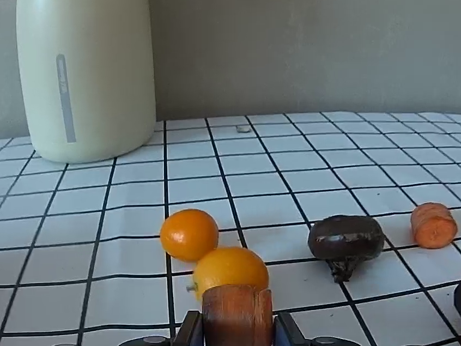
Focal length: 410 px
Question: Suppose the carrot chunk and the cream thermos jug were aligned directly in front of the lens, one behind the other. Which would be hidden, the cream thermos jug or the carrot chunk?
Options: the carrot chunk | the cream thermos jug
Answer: the cream thermos jug

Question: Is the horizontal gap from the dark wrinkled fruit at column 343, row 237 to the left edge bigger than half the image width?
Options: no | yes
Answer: yes

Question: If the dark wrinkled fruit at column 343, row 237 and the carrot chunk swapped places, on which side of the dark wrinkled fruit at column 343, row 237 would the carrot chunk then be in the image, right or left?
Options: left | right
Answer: right

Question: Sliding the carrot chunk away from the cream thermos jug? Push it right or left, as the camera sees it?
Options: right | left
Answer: right

